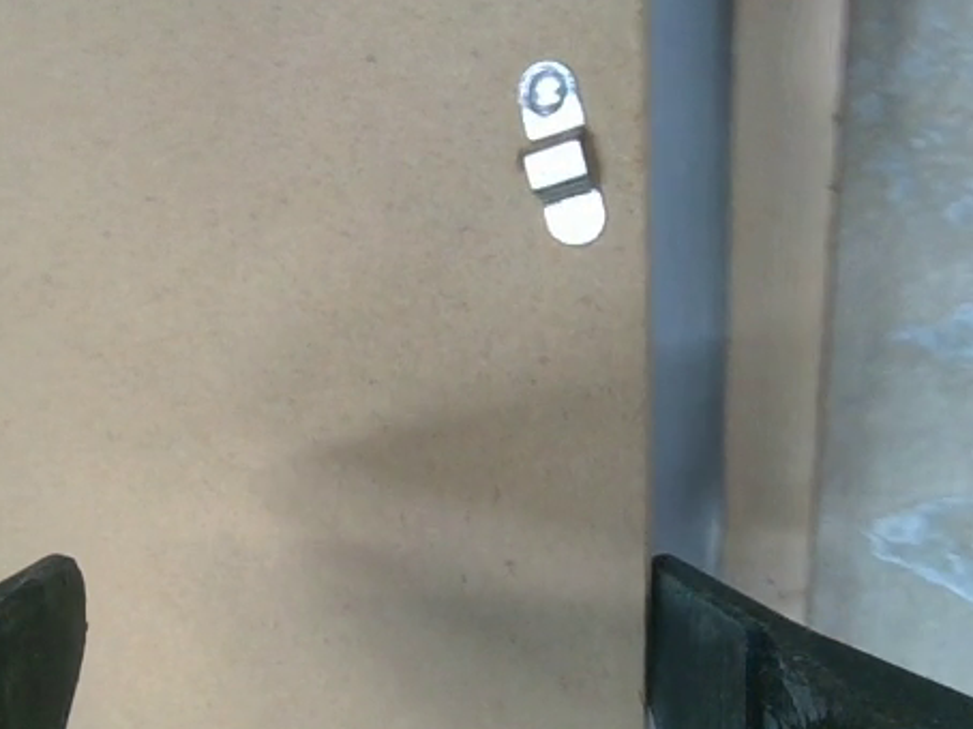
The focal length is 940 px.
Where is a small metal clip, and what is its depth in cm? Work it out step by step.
Pixel: (556, 159)
Endpoints: (536, 63), (577, 245)
Size in the image = sqrt((577 - 536)**2 + (245 - 63)**2) = 187 px
Actual size ~ 2.8 cm
Depth = focal length * actual size / size in the image = 940 * 2.8 / 187 = 14.1 cm
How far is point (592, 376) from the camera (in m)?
0.157
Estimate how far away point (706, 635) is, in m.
0.120
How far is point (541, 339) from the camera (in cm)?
15.9
